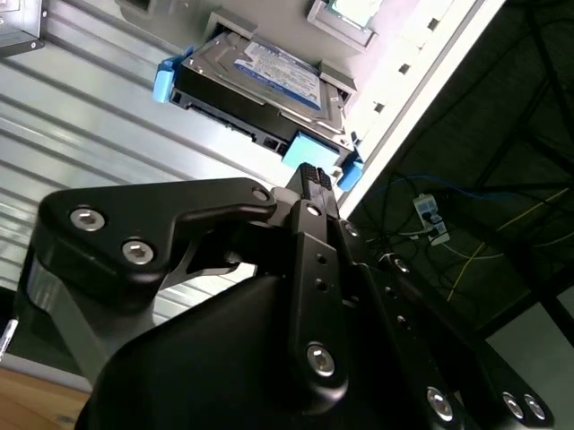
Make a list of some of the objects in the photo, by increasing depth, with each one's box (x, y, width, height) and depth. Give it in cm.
1. metal bracket: [203, 7, 55, 35]; 26.0 cm
2. metal bracket: [319, 60, 38, 47]; 28.3 cm
3. metal bracket: [307, 0, 71, 53]; 28.8 cm
4. gray metal panel: [70, 0, 352, 83]; 29.2 cm
5. gray metal panel: [0, 1, 291, 321]; 35.3 cm
6. white power strip: [413, 194, 37, 52]; 132.0 cm

